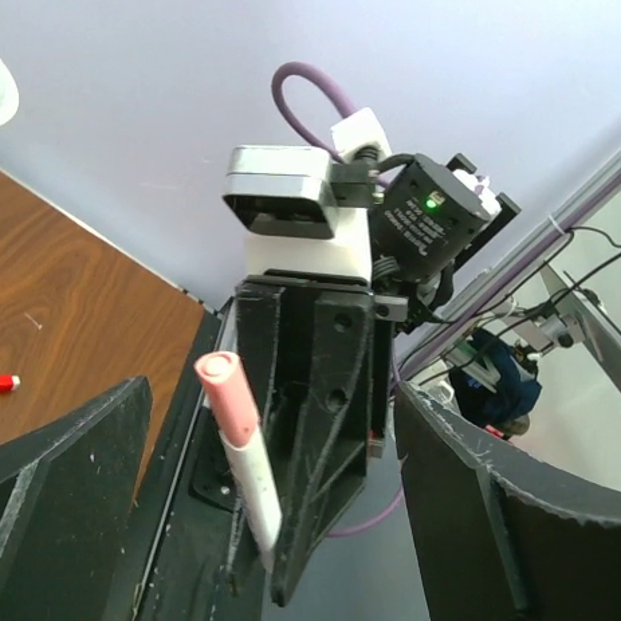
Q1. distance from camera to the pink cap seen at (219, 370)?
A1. ~14.4 centimeters

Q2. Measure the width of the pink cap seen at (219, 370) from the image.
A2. ~1.2 centimeters

